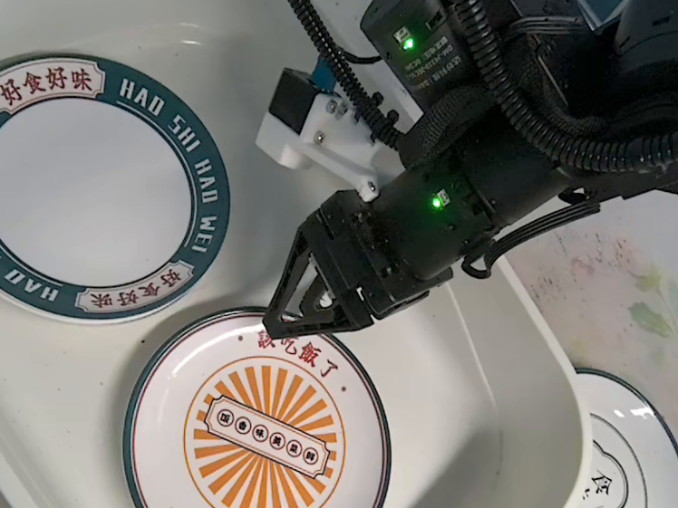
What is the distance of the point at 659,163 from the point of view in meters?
0.24

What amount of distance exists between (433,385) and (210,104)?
26.4 centimetres

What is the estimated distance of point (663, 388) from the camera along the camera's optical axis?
569mm

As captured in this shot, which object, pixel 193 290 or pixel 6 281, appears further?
pixel 193 290

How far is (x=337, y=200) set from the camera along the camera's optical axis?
13.59 inches

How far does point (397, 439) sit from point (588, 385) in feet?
0.67

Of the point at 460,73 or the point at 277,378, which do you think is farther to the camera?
the point at 277,378

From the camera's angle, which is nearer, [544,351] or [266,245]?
[544,351]

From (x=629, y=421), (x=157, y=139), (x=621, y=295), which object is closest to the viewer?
(x=157, y=139)

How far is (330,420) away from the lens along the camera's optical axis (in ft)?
1.36

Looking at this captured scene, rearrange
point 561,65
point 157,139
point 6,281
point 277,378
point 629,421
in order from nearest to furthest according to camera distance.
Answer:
point 561,65
point 6,281
point 277,378
point 157,139
point 629,421

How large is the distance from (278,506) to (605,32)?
11.74 inches

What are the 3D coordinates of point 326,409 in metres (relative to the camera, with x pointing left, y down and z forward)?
(0.009, 0.104, 0.417)

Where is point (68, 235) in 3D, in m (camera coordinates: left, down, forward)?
(0.176, -0.008, 0.399)

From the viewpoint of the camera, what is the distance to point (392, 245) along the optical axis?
0.33 meters

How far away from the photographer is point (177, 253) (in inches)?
16.30

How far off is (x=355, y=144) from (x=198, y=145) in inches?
5.78

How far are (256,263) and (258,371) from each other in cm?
8.3

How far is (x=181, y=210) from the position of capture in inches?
17.02

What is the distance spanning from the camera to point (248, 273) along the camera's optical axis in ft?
1.48

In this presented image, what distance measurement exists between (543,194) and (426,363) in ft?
0.70

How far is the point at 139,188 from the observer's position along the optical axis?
43.0cm

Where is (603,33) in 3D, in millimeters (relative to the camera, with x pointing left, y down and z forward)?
(-110, -82, 283)
